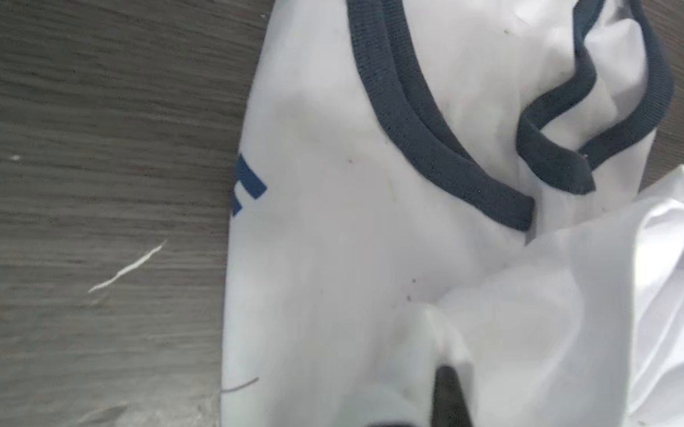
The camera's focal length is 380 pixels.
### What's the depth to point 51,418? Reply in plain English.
From the viewpoint of this photo, point 51,418 is 15.2 cm away.

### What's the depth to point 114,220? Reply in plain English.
From the viewpoint of this photo, point 114,220 is 14.7 cm away.

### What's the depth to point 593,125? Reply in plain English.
From the viewpoint of this photo, point 593,125 is 19.0 cm away.

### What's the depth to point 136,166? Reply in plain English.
From the viewpoint of this photo, point 136,166 is 14.6 cm away.

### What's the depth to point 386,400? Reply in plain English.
From the viewpoint of this photo, point 386,400 is 8.4 cm away.

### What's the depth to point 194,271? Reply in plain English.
From the viewpoint of this photo, point 194,271 is 15.6 cm away.

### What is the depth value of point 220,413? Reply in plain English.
In camera coordinates, point 220,413 has a depth of 16.5 cm.

